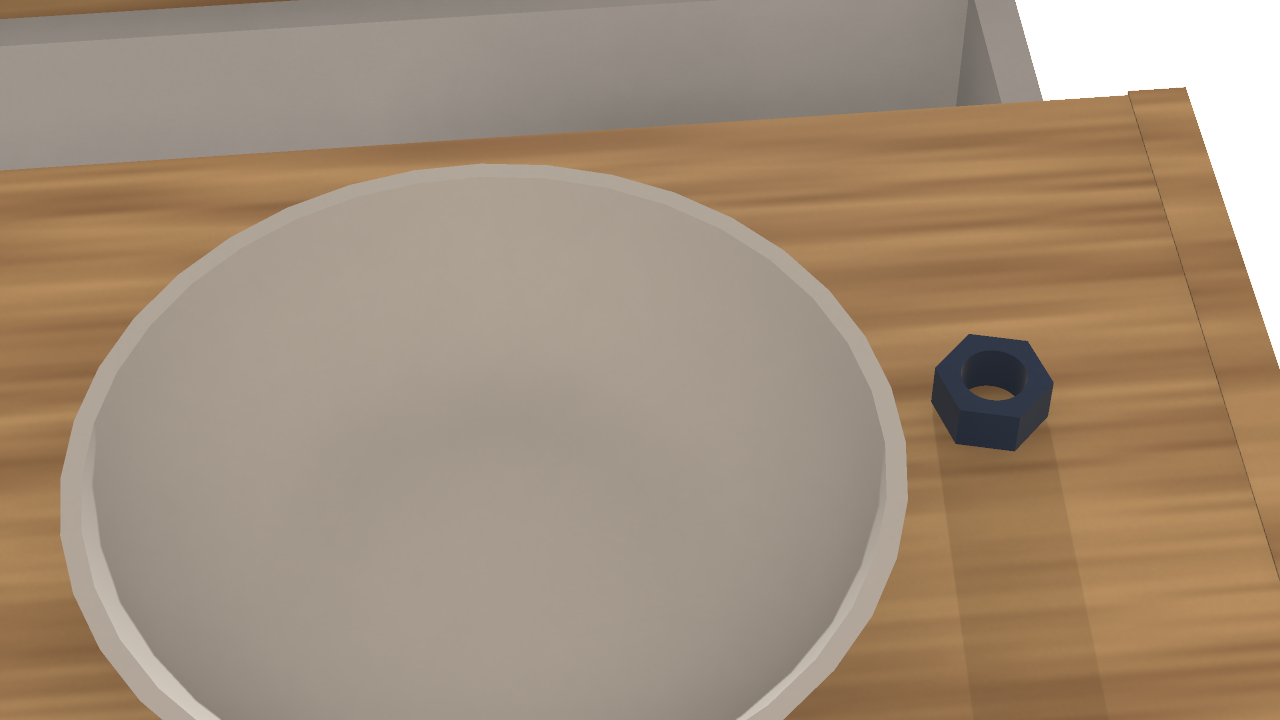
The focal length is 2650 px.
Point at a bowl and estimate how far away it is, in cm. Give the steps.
Location: (485, 463)
Edge pixels: (69, 442), (905, 442)
Span in the image = 905 - 69 = 836 px
Physical span ≈ 12.1 cm
Distance from the camera = focal length * physical span / span in the image = 2650 * 12.1 / 836 = 38.4 cm
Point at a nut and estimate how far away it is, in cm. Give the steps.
Location: (995, 370)
Edge pixels: (933, 385), (1050, 399)
Span in the image = sqrt((1050 - 933)^2 + (399 - 385)^2) = 118 px
Physical span ≈ 1.8 cm
Distance from the camera = focal length * physical span / span in the image = 2650 * 1.8 / 118 = 40.4 cm
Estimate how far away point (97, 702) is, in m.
0.38
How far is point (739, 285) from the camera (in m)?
0.41
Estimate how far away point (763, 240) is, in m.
0.41
